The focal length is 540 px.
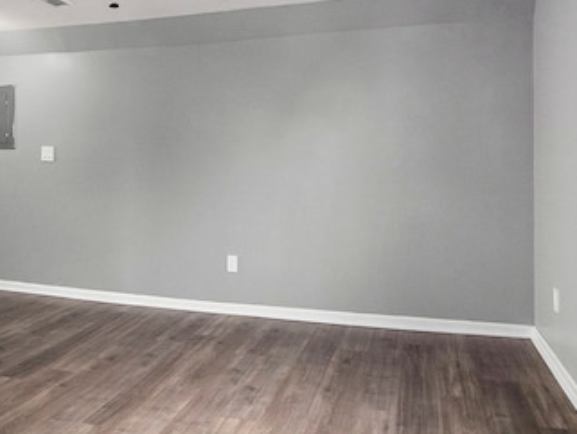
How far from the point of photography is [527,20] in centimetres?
372

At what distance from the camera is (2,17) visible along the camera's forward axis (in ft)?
13.2

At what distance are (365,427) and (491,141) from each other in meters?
2.23

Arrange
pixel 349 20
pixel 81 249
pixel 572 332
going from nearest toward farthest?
1. pixel 572 332
2. pixel 349 20
3. pixel 81 249

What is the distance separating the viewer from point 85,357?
131 inches

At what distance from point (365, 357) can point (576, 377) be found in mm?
1127

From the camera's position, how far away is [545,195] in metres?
3.48

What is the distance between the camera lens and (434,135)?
395cm

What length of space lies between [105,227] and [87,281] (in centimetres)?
51

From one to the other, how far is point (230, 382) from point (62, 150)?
8.95 ft

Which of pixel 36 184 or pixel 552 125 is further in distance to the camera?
pixel 36 184

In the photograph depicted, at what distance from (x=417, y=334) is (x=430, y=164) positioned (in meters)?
1.20

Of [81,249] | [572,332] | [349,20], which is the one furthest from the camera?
[81,249]

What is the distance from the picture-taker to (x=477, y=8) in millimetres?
3682

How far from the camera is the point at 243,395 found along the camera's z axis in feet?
9.53

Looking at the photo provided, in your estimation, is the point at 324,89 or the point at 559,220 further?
the point at 324,89

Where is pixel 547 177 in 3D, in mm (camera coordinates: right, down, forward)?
(1529, -249, 3409)

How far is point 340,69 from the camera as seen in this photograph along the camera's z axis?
13.2 ft

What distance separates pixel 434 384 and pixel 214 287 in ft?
6.27

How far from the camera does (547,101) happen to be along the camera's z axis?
335 centimetres

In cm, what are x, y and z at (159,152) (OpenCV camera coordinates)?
(-109, -55, 441)

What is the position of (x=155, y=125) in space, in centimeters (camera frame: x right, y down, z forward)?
(-112, -77, 440)
